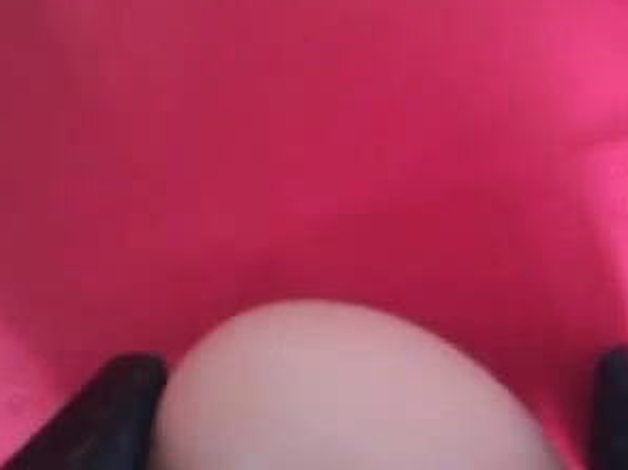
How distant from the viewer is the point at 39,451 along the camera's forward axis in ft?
0.307

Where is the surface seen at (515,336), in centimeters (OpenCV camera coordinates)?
(2.4, 1.2, 12.8)

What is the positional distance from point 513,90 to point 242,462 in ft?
0.184

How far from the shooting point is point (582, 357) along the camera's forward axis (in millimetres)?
129

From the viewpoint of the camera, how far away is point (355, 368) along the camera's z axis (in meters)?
0.099

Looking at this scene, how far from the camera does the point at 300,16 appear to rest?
12.3 centimetres

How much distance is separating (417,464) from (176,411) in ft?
0.079

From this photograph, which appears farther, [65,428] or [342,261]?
[342,261]

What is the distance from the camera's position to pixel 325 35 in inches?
4.85

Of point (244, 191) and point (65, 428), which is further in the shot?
point (244, 191)

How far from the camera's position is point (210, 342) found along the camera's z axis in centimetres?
11.0

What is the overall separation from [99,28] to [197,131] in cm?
1.6

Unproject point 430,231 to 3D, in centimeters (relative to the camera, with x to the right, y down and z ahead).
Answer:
(1.4, 0.0, 12.6)

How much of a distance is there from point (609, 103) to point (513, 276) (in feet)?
0.080

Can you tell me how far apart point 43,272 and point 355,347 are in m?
0.041

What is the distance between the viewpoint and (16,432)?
4.90 inches

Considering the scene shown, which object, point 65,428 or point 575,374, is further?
point 575,374

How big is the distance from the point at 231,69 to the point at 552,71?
0.127 feet

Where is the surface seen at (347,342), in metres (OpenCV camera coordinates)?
(0.003, 0.010, 0.102)

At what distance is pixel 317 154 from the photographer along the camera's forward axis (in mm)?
124

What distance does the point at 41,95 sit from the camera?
12.2 cm
